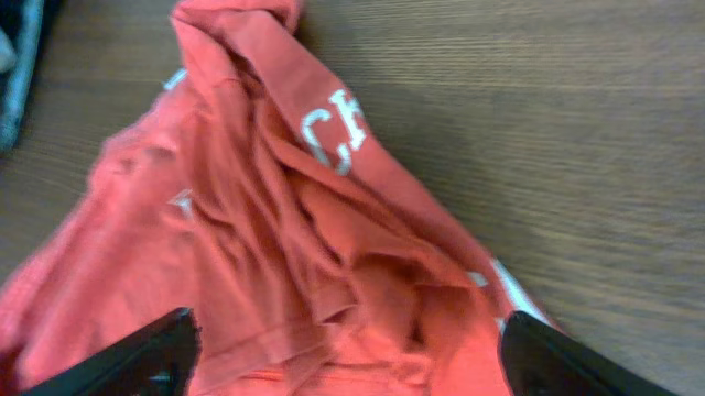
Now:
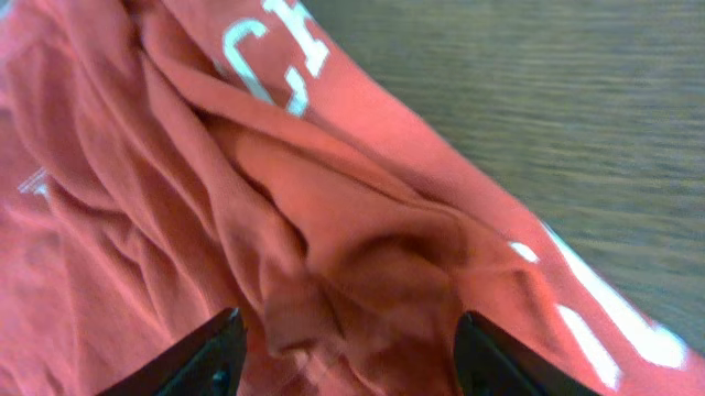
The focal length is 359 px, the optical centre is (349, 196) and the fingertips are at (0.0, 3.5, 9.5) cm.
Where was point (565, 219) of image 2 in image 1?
[524, 260]
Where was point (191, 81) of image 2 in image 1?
[280, 147]
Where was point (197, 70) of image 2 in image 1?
[285, 140]
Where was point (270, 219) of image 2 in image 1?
[318, 239]
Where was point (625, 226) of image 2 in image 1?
[568, 270]
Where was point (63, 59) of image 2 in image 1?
[208, 126]
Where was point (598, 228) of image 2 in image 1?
[548, 270]
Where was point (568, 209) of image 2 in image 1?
[527, 254]
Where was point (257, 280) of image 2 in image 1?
[307, 277]
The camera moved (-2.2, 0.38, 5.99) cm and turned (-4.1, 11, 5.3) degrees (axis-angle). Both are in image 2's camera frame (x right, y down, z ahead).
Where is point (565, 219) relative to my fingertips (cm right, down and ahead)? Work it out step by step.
Match in image 1: (524, 260)
Lens distortion: small
Without the rotation = (524, 260) rotated by (4.1, -11, -5.3) degrees = (448, 218)
Shift in x = 448 − 565 = -117 px
Pixels from centre = 448 − 349 = 99 px
Depth = (focal length × move right − pixels from centre × move ahead) / shift = (359 × (-2.2) − 99 × 5.99) / (-117) = (-789.8 − 593.01) / (-117) = -1382.81 / (-117) = 11.8 cm
Right of the camera = (x − centre x) × depth / focal length = (565 − 349) × 11.8 / 359 = 7.1 cm
Down from the camera = (y − centre y) × depth / focal length = (219 − 196) × 11.8 / 359 = 0.8 cm
From the fingertips = (right, down, depth) − fingertips = (7.1, 0.8, 11.8) − (0.0, 3.5, 9.5) = (7.1, -2.7, 2.3) cm
Would the fingertips close on that exact spot? no
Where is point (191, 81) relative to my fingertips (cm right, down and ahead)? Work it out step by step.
Match in image 1: (280, 147)
Lens distortion: small
Without the rotation = (280, 147) rotated by (4.1, -11, -5.3) degrees = (198, 127)
Shift in y = 127 − 81 = 46 px
Pixels from centre = 127 − 196 = -69 px
Depth = (focal length × move down − pixels from centre × move ahead) / shift = (359 × 0.38 − (-69) × 5.99) / 46 = (136.42 − (-413.31)) / 46 = 549.73 / 46 = 12.0 cm
Right of the camera = (x − centre x) × depth / focal length = (191 − 349) × 12.0 / 359 = -5.3 cm
Down from the camera = (y − centre y) × depth / focal length = (81 − 196) × 12.0 / 359 = -3.8 cm
From the fingertips = (right, down, depth) − fingertips = (-5.3, -3.8, 12.0) − (0.0, 3.5, 9.5) = (-5.3, -7.3, 2.5) cm
Would the fingertips close on that exact spot? no
